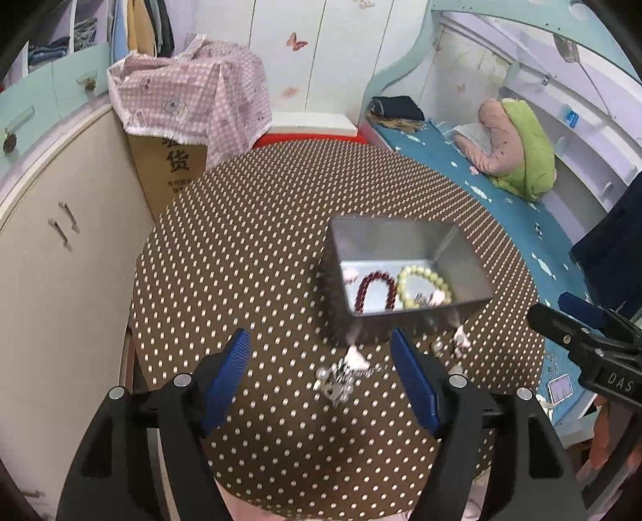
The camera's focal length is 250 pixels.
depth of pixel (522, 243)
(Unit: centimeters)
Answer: 85.6 cm.
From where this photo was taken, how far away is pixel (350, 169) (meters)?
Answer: 0.395 m.
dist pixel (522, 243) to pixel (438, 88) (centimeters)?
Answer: 129.1 cm.
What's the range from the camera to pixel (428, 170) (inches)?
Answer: 17.6 in.
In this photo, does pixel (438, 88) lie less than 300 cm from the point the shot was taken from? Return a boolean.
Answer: True
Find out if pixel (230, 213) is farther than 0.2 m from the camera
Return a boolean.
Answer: True
